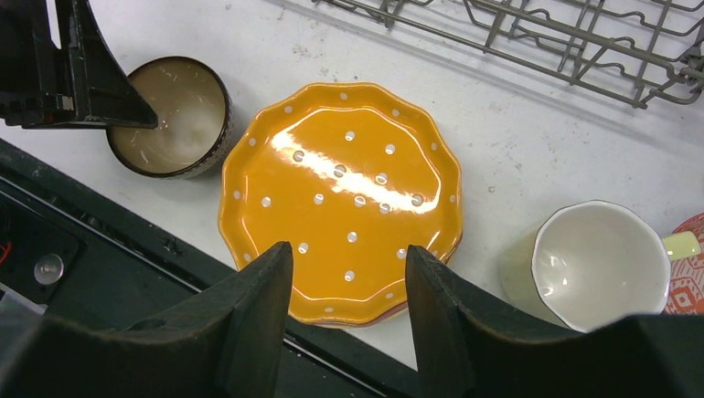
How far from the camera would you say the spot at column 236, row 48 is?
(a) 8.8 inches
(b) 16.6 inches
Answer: (b)
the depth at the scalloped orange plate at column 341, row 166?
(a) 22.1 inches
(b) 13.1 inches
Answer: (b)
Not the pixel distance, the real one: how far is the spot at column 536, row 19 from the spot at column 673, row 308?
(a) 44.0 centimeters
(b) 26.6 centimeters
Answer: (b)
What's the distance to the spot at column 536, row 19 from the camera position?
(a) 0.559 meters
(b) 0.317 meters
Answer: (b)
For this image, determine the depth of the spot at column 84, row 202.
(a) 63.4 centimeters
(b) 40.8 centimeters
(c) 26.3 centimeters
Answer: (b)
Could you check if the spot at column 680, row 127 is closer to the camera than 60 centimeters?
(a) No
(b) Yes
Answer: (b)
